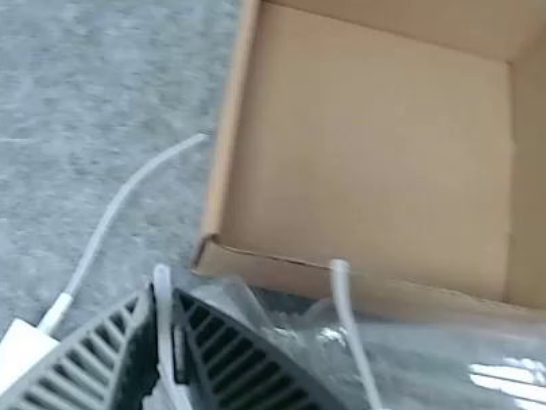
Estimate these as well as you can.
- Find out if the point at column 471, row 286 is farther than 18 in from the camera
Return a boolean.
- False
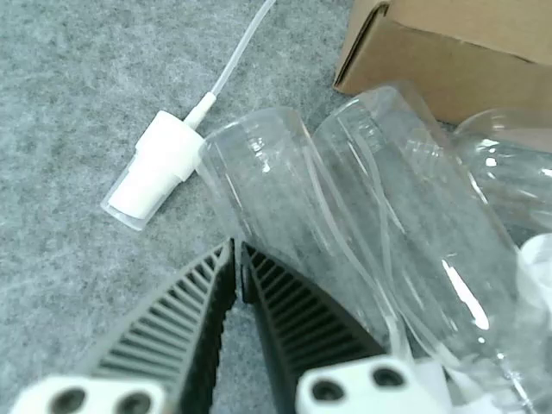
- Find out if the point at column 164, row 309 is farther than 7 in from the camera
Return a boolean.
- False
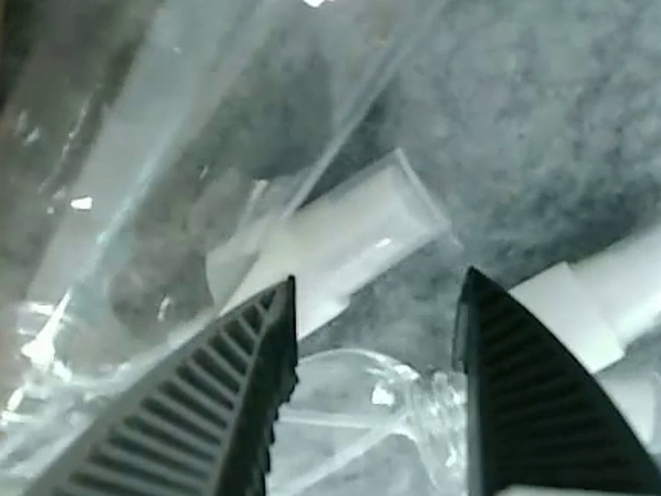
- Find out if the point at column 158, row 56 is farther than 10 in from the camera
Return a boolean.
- False
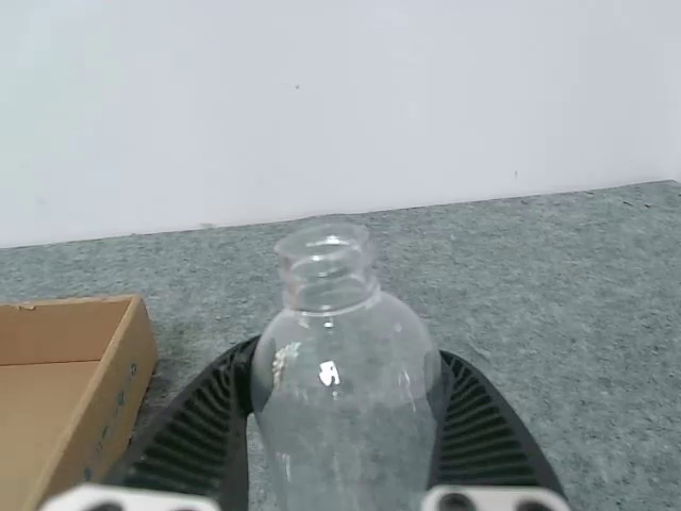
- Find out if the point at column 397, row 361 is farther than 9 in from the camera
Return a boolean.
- False
